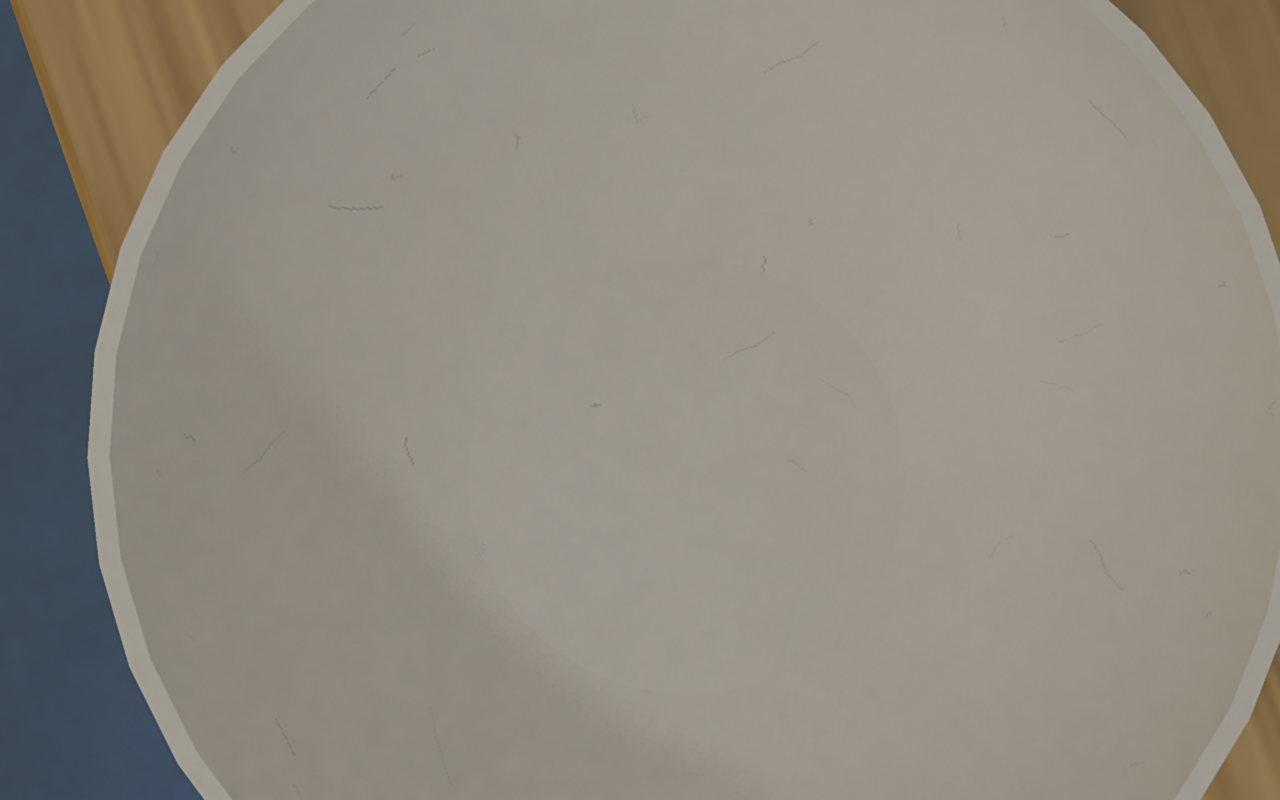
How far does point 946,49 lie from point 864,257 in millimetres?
39

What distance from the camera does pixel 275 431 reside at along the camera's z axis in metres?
0.481

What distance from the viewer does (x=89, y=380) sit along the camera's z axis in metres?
1.348

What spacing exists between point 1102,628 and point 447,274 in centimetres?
11.4

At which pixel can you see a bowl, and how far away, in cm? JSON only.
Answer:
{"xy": [694, 408], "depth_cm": 49.9}

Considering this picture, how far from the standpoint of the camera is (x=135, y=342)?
449 millimetres

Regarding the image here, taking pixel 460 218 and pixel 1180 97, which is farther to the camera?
pixel 460 218

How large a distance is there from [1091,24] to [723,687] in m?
0.117

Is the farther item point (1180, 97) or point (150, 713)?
point (150, 713)

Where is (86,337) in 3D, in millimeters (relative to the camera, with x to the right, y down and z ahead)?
(-233, -26, 1350)

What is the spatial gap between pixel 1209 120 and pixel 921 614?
9.2cm

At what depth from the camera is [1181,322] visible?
1.545 ft

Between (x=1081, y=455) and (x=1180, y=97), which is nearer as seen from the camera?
(x=1180, y=97)

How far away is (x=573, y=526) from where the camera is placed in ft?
1.628

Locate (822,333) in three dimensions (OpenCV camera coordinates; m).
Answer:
(0.029, -0.010, 0.501)

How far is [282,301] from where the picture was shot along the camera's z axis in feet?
1.575

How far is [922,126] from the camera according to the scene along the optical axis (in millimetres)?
489

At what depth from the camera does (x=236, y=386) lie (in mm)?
475
